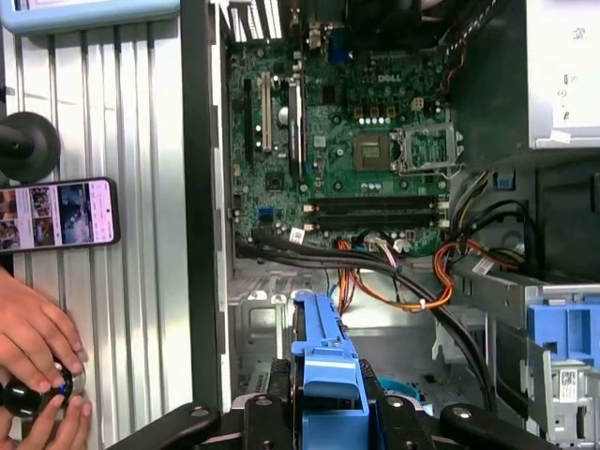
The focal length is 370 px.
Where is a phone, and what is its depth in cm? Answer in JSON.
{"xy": [63, 215], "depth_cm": 42.9}
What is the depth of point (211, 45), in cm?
27.0
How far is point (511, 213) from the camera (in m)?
0.427
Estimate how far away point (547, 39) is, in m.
0.278
